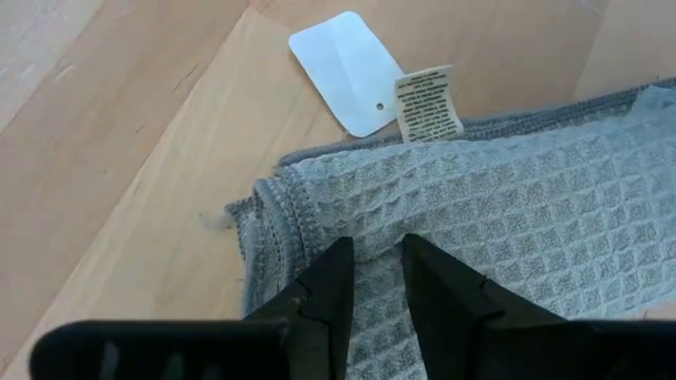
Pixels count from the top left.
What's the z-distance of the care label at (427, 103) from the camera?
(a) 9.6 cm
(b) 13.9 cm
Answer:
(b) 13.9 cm
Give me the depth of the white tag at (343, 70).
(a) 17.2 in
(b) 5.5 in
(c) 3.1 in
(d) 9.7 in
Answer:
(b) 5.5 in
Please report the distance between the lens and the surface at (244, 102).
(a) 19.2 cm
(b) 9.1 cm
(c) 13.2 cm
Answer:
(c) 13.2 cm
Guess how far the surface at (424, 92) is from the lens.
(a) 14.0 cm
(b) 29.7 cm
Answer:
(a) 14.0 cm
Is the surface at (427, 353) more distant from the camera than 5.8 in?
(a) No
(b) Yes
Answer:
(a) No
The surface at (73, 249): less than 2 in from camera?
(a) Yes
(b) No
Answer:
(b) No
